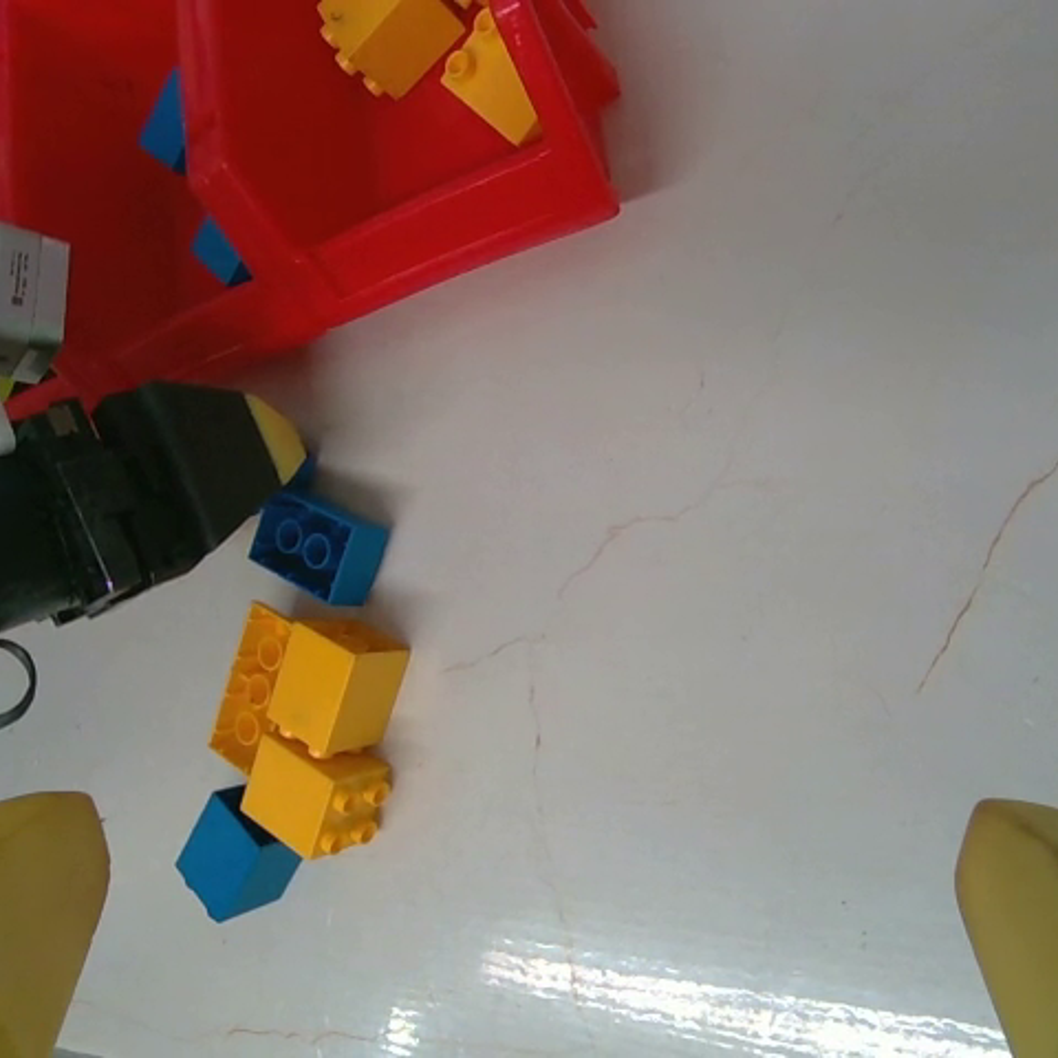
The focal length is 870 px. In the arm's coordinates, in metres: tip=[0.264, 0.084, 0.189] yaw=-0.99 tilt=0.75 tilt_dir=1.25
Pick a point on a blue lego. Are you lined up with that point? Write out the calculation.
Blue lego: at (232, 865)
Going straight down, the gripper lands at: (840, 703)
Gap right in the image ≈ -0.214 m
Gap up in the image ≈ -0.070 m
Image right, in the arm's axes = (cos(yaw), sin(yaw)) = (cos(-0.99), sin(-0.99)) = (0.549, -0.836)
Image up, in the arm's axes = (-sin(yaw), cos(yaw)) = (0.836, 0.549)
Move = gap right · image right + gap up · image up = -0.214 · (0.549, -0.836) + (-0.070) · (0.836, 0.549) = (-0.176, 0.140) m
Goal = tip + move = (0.264, 0.084) + (-0.176, 0.140) = (0.088, 0.224) m
Length of the move = √((-0.176)² + 0.140²) = 0.225 m
Lined up (within 0.02 m)? 0.225 ≥ 0.02, so no
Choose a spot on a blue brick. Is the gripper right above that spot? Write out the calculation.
Blue brick: at (164, 133)
Going straight down, the gripper lands at: (840, 703)
Gap right in the image ≈ -0.264 m
Gap up in the image ≈ 0.230 m
Image right, in the arm's axes = (cos(yaw), sin(yaw)) = (cos(-0.99), sin(-0.99)) = (0.549, -0.836)
Image up, in the arm's axes = (-sin(yaw), cos(yaw)) = (0.836, 0.549)
Move = gap right · image right + gap up · image up = -0.264 · (0.549, -0.836) + 0.230 · (0.836, 0.549) = (0.047, 0.347) m
Goal = tip + move = (0.264, 0.084) + (0.047, 0.347) = (0.311, 0.431) m
Length of the move = √(0.047² + 0.347²) = 0.350 m
Lined up (within 0.02 m)? 0.350 ≥ 0.02, so no
